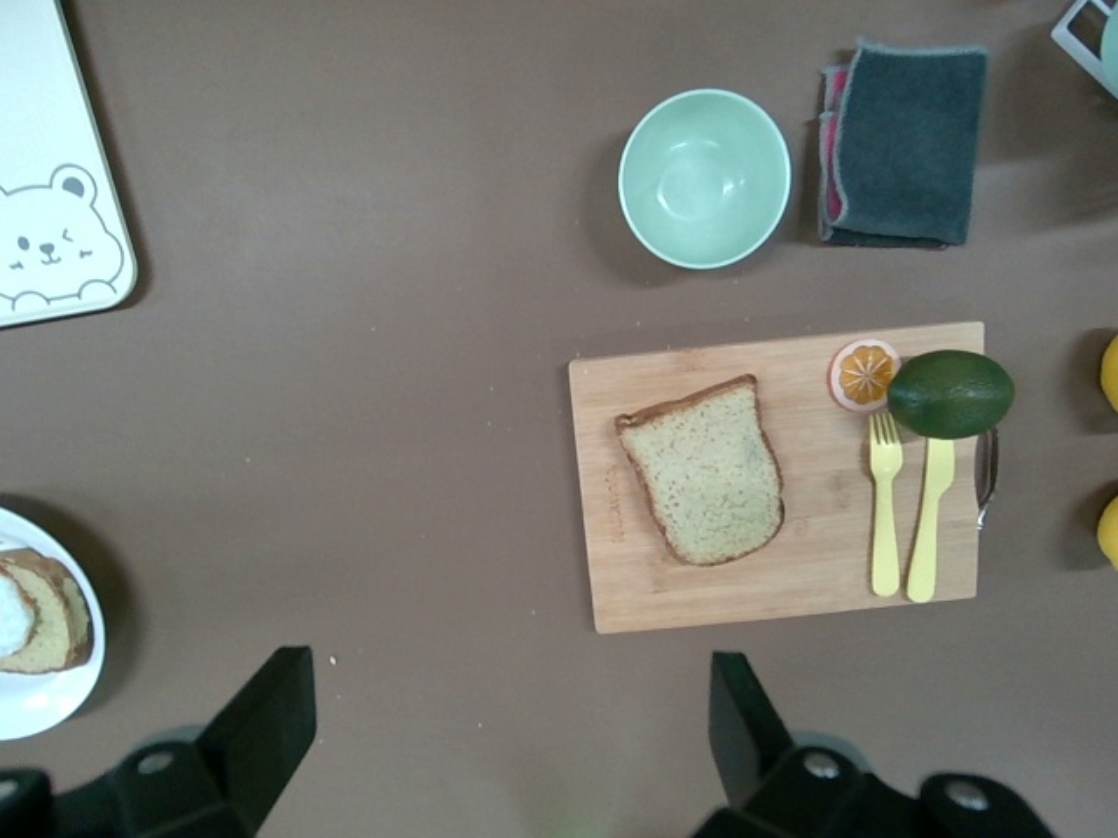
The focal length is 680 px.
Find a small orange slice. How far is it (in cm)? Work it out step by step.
Pixel: (863, 367)
Opposite edges: (849, 409), (875, 338)
Size in the image = √((875 − 849)² + (409 − 338)²) = 76 px
Physical size ≈ 5.8 cm
Distance = focal length × physical size ÷ size in the image = 680 × 5.8 ÷ 76 = 51.9 cm
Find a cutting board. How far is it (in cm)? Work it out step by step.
Pixel: (813, 568)
Opposite edges: (774, 341), (802, 612)
Size in the image = √((802 − 774)² + (612 − 341)²) = 272 px
Physical size ≈ 23.5 cm
Distance = focal length × physical size ÷ size in the image = 680 × 23.5 ÷ 272 = 58.8 cm
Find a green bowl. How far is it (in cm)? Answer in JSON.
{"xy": [704, 182], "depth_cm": 50.8}
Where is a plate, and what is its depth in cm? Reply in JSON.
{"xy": [37, 702], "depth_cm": 59.8}
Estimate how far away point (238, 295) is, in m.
0.54
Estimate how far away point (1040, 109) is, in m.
0.51
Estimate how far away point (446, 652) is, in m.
0.60
